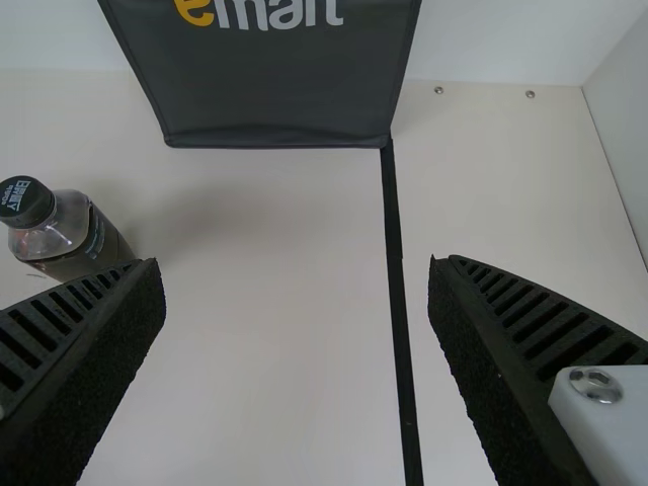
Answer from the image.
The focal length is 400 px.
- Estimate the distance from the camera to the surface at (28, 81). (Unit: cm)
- 56.5 cm
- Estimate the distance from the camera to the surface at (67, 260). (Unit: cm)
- 34.2 cm
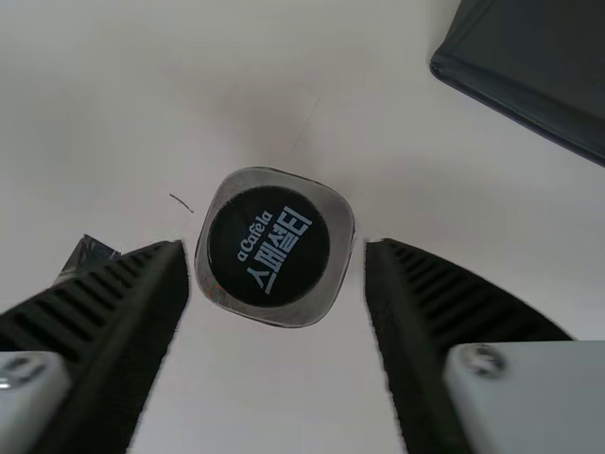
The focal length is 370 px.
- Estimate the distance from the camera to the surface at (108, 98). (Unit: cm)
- 28.2 cm
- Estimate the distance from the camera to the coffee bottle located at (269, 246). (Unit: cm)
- 11.6 cm
